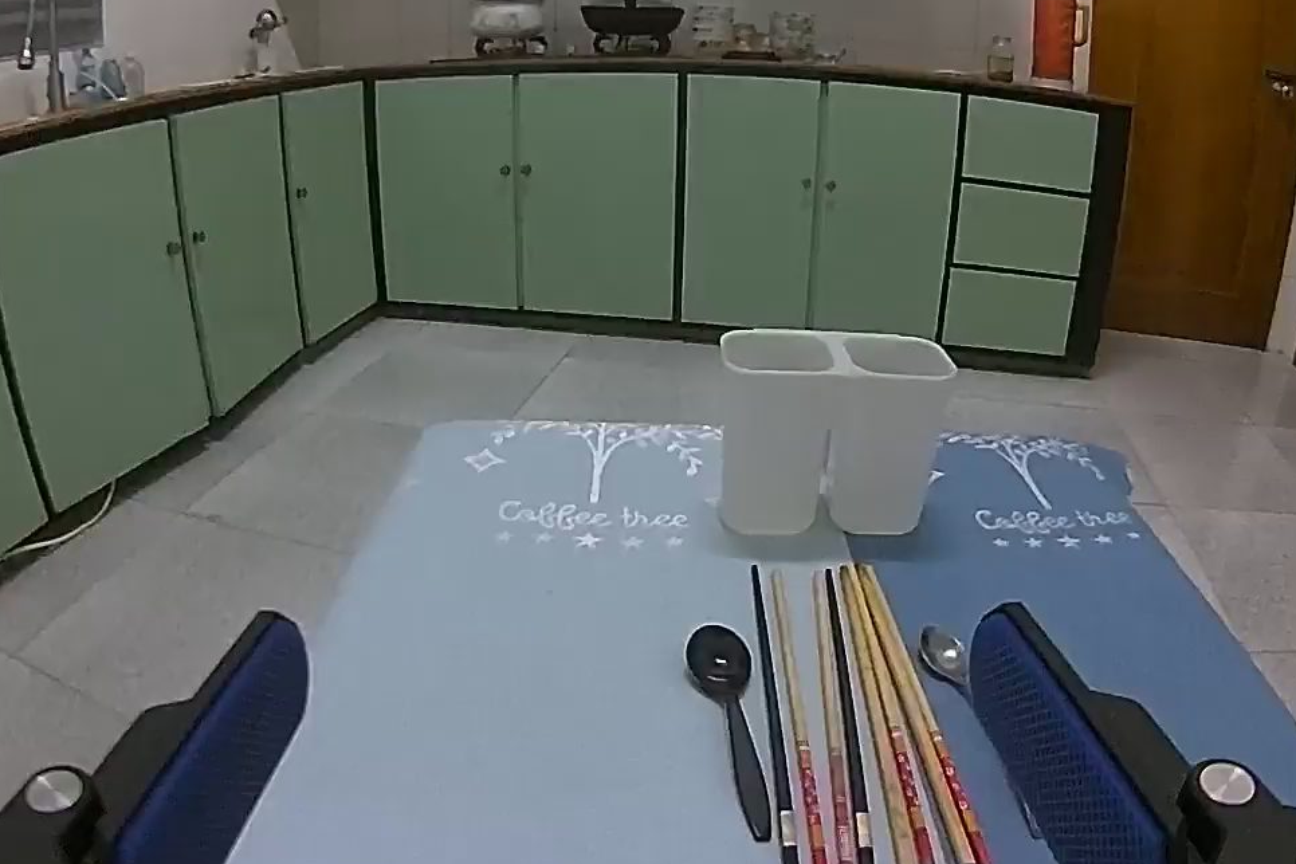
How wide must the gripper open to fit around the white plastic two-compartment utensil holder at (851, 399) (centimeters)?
It measures about 14.3 cm.
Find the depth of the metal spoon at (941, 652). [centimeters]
The camera is 42.0 cm from the metal spoon at (941, 652).
